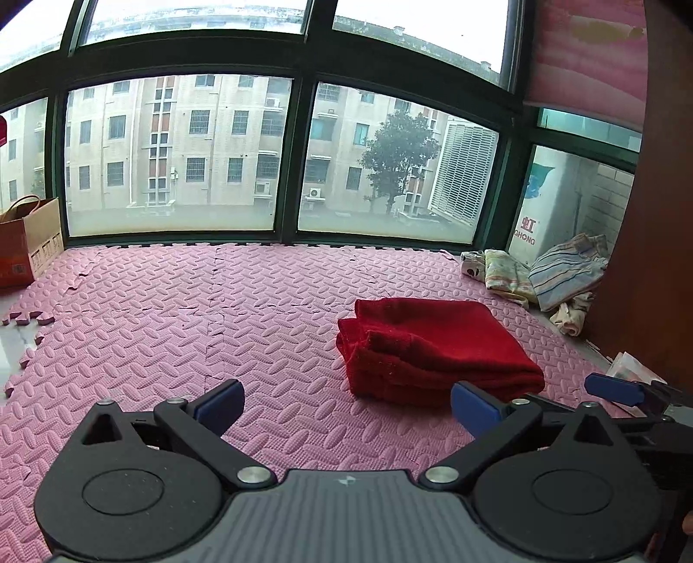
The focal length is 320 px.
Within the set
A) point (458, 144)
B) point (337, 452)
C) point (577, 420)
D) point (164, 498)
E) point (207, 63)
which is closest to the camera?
point (164, 498)

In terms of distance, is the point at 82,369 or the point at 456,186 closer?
the point at 82,369

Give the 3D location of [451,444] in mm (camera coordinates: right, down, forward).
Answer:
(103, 139, 289)

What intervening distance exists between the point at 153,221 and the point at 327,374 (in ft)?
1.941

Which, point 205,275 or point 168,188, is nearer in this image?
point 205,275

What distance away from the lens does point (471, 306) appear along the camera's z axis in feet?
1.451

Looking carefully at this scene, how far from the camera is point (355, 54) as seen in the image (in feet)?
1.812

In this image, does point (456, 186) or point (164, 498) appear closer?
point (164, 498)

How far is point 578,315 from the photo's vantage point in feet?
1.759

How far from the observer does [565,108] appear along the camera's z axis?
57.8 centimetres

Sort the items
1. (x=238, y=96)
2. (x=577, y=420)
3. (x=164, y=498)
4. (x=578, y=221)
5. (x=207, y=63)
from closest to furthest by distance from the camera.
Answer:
(x=164, y=498)
(x=577, y=420)
(x=207, y=63)
(x=238, y=96)
(x=578, y=221)

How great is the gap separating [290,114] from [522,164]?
0.677 m

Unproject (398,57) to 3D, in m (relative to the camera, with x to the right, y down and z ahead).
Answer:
(0.115, -0.568, 0.573)

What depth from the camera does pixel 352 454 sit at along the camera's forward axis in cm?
26.9

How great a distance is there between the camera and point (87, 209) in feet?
1.849

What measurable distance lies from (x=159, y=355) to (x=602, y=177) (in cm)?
154.5

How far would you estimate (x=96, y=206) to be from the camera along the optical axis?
0.572m

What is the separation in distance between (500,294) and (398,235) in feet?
1.117

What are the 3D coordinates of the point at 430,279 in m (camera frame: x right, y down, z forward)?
(0.175, -0.056, 0.675)

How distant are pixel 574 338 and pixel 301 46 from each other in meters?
0.832

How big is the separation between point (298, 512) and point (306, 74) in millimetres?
740

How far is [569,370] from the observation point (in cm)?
42.7

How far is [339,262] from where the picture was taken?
2.211 ft
